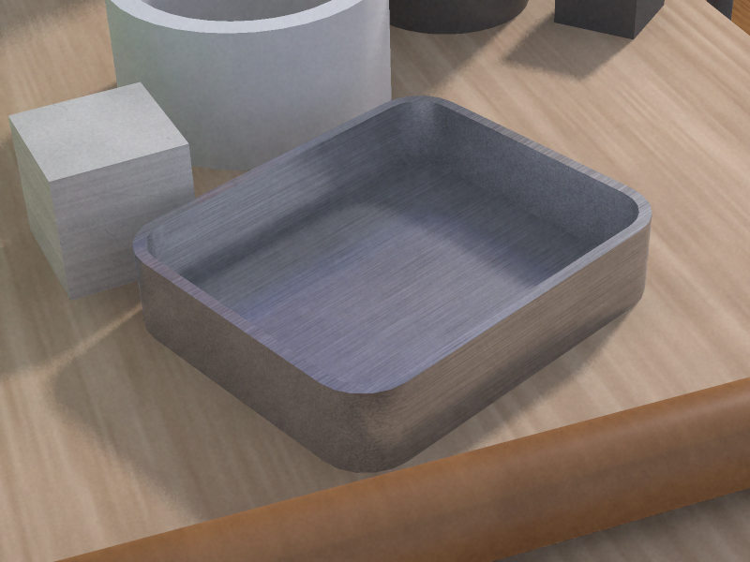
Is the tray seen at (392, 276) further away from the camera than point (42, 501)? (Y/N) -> Y
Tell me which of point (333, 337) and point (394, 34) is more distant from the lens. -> point (394, 34)
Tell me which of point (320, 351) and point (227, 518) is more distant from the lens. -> point (320, 351)
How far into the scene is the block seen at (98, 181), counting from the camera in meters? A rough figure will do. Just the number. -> 0.41
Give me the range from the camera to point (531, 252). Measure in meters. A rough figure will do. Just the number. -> 0.43
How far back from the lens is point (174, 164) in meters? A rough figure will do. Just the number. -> 0.42
